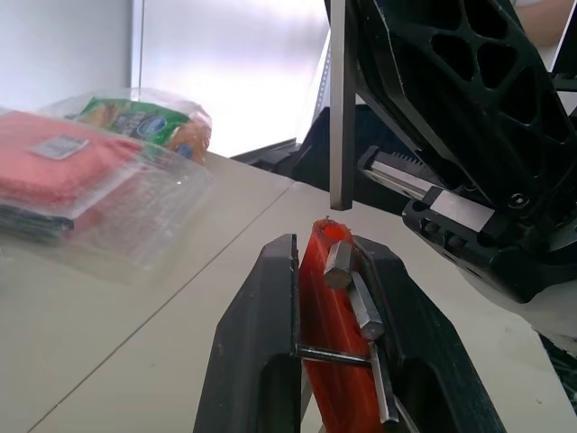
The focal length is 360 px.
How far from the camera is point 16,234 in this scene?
0.354 metres

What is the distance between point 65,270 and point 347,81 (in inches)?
14.16

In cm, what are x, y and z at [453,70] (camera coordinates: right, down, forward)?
(3.1, -2.8, 6.7)

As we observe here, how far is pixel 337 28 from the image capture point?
72 millimetres

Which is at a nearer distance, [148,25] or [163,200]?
[163,200]

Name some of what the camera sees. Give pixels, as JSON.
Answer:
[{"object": "thin L-shaped grey steel key", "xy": [342, 104]}, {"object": "orange-red plastic holder block", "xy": [333, 347]}]

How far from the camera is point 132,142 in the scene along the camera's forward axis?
0.478m

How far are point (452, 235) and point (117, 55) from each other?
40.33 inches

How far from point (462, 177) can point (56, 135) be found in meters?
0.475

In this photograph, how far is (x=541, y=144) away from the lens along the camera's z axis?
0.251 ft

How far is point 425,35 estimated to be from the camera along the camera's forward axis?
0.065 metres

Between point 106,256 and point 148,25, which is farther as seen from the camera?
point 148,25

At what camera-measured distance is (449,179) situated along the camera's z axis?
96 mm

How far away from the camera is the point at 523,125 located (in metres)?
0.074

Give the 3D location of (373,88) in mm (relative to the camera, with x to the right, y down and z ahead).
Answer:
(19, -28, 78)

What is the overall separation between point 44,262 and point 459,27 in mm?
396

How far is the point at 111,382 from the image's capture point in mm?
254

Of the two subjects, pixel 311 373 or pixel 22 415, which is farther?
pixel 22 415
